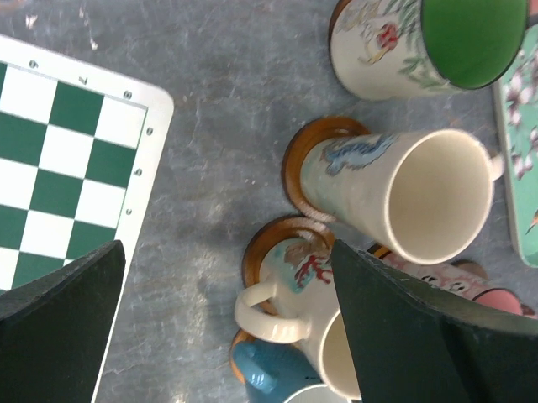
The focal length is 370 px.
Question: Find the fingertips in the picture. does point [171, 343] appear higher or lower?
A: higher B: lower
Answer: B: lower

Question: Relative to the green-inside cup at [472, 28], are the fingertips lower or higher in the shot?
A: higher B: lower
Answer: B: lower

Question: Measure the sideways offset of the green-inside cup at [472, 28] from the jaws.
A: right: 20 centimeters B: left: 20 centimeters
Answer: A: right: 20 centimeters

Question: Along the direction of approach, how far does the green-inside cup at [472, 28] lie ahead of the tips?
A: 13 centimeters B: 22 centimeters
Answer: B: 22 centimeters

